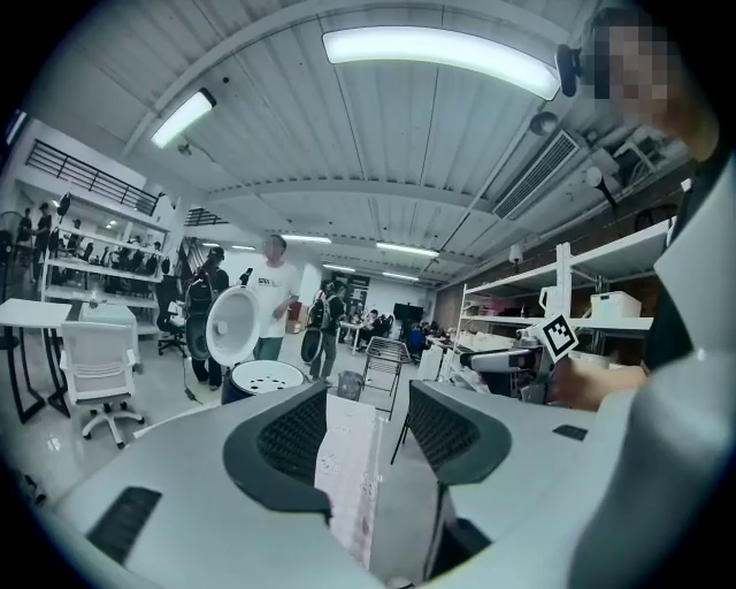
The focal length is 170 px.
### How much more distant from the viewpoint is the surface at (401, 282) than the surface at (323, 160)? No need to be exact.
9 feet

### How much more distant from the viewpoint is the surface at (391, 310) than the surface at (339, 381)? No need to be exact.
8 feet

### How much more distant from the viewpoint is the surface at (409, 324) than the surface at (311, 206)? No need to be exact.
5 feet

